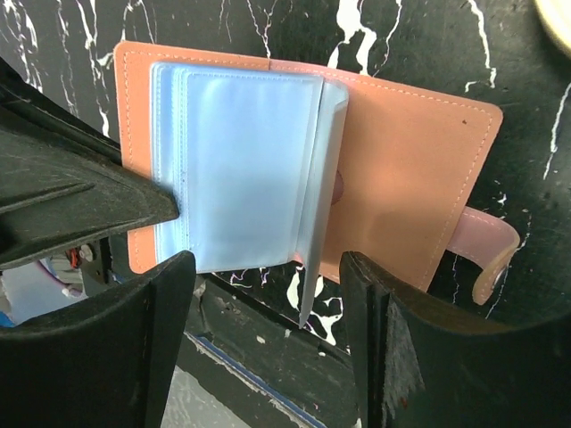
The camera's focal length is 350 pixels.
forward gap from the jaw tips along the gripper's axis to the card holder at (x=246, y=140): 34 mm
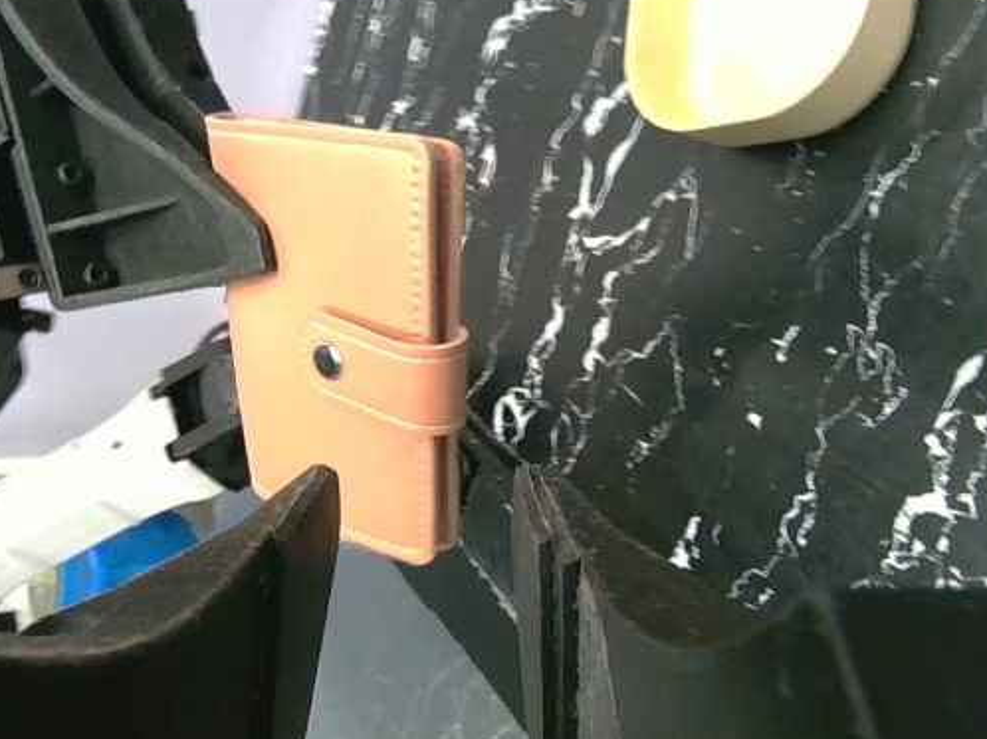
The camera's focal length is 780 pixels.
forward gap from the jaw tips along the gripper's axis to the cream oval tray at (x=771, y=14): 236 mm
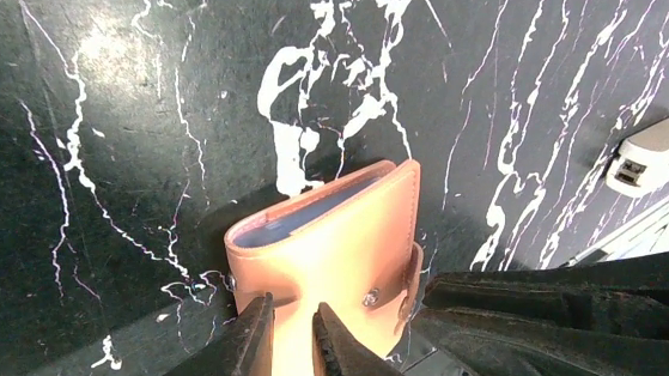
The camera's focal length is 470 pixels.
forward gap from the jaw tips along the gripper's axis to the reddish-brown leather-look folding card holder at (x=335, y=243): 18 mm
